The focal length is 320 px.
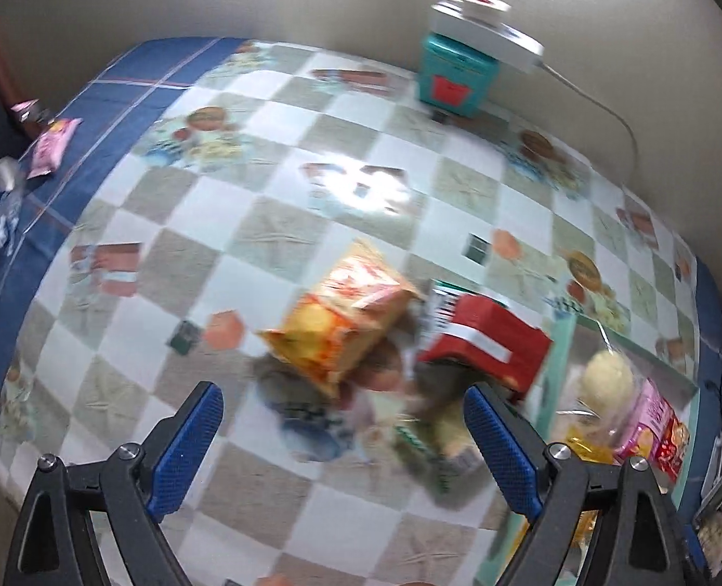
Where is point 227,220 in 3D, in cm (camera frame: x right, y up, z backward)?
(-10.8, 6.0, -24.1)

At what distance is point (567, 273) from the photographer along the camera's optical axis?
0.266m

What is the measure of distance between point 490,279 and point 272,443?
20.9 cm

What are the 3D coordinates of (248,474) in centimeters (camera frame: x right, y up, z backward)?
(-7.4, -12.2, -18.0)

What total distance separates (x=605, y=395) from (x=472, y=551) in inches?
6.17

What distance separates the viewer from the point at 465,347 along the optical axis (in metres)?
0.177

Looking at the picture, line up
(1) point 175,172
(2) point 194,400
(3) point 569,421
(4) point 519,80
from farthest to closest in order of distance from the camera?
(4) point 519,80, (1) point 175,172, (3) point 569,421, (2) point 194,400

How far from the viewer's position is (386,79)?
33.3 centimetres

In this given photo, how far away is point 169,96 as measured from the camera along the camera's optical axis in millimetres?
291

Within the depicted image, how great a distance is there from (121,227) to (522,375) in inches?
13.36

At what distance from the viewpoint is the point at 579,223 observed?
29.3 centimetres

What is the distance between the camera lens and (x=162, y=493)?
57 millimetres

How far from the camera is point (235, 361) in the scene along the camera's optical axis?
0.205 meters

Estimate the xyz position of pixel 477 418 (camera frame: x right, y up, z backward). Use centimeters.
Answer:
(4.1, -4.4, -10.1)

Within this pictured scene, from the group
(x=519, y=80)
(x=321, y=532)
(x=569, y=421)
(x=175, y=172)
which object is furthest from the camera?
(x=519, y=80)

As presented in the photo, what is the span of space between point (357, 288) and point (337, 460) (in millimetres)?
115

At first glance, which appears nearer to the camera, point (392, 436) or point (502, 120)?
point (392, 436)

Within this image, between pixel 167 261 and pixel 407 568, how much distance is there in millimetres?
302

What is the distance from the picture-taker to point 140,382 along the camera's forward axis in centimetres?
18.8

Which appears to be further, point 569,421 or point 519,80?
point 519,80

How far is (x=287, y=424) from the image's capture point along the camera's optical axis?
0.196 m

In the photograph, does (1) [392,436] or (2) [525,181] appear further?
(2) [525,181]

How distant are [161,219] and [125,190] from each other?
0.069 meters
